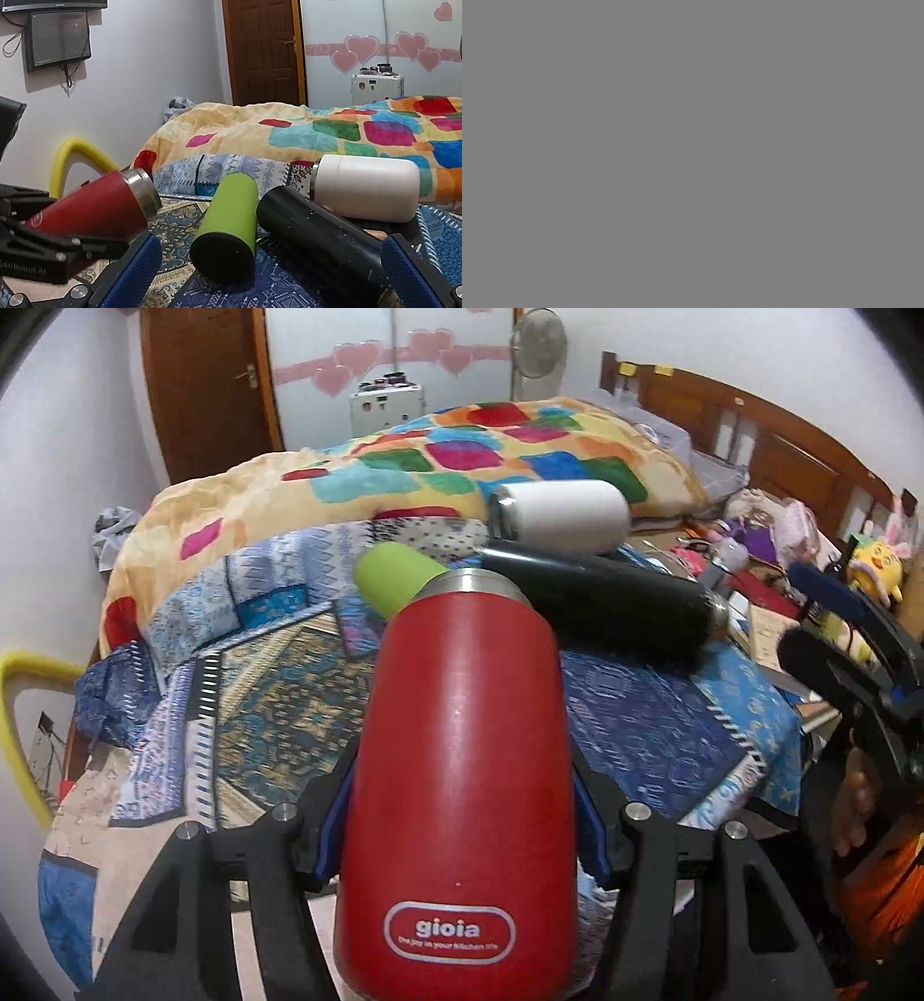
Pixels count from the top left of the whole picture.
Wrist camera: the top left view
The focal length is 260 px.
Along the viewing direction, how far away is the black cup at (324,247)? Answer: Roughly 218 millimetres.
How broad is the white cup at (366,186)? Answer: Something like 78 millimetres.
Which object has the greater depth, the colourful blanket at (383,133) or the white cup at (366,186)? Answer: the colourful blanket
